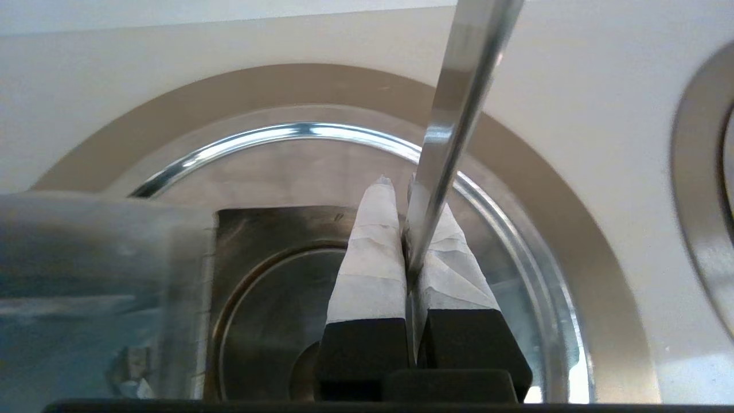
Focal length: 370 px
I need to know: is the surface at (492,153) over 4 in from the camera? Yes.
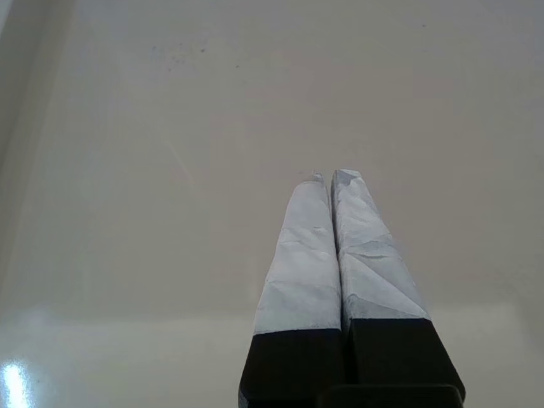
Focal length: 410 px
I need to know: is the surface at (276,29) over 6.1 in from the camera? Yes.
